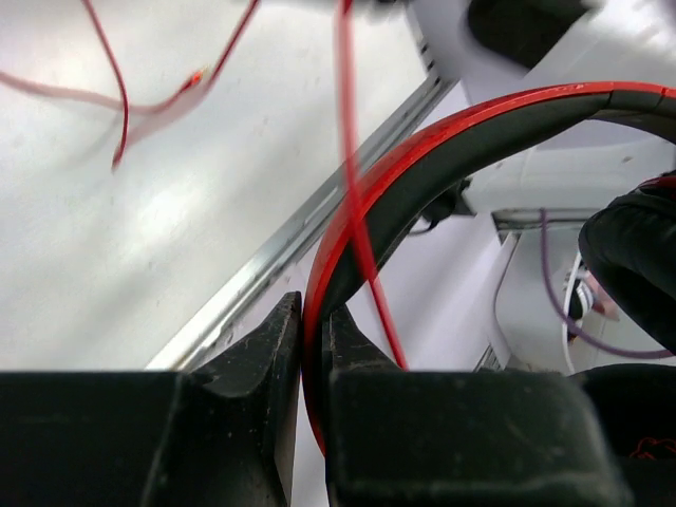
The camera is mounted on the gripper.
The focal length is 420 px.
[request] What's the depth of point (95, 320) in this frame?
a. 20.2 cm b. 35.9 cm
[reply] b.
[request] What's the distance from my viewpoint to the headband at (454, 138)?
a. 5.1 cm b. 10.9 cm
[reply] b.
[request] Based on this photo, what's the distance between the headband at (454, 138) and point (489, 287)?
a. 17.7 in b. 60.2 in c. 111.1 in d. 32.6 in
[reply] d.
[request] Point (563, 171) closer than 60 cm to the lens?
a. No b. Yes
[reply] b.
